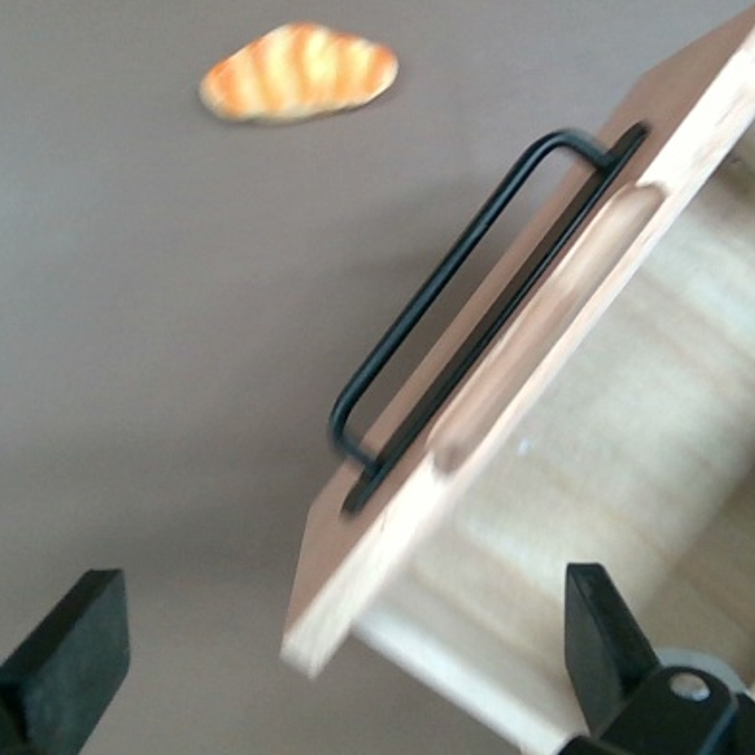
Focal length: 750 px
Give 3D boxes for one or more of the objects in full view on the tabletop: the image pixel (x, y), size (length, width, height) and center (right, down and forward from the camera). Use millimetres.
- bread roll: [294, 72]; [135, 62, 17]; [-54, -213, 508] mm

